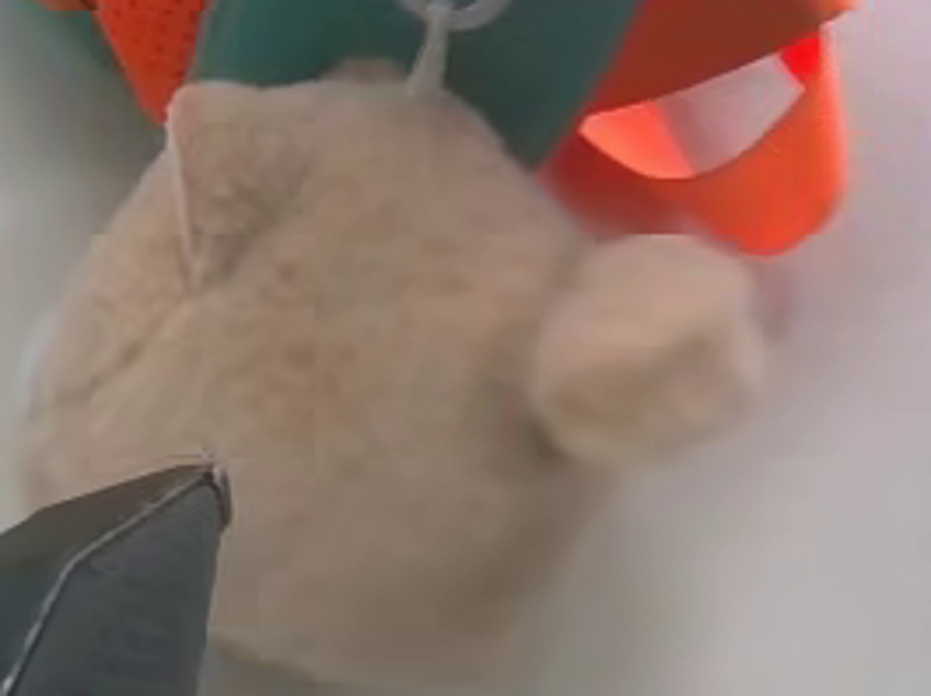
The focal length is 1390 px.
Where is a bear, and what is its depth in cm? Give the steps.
Pixel: (348, 386)
Edges: (109, 222), (581, 516)
Span in pixels = sqrt((581 - 109)^2 + (516 - 222)^2) = 556 px
Real span ≈ 6.6 cm
Distance from the camera = focal length * real span / span in pixels = 1390 * 6.6 / 556 = 16.5 cm
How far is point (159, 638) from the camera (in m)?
0.088
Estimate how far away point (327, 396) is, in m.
0.153
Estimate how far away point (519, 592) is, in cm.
16.7
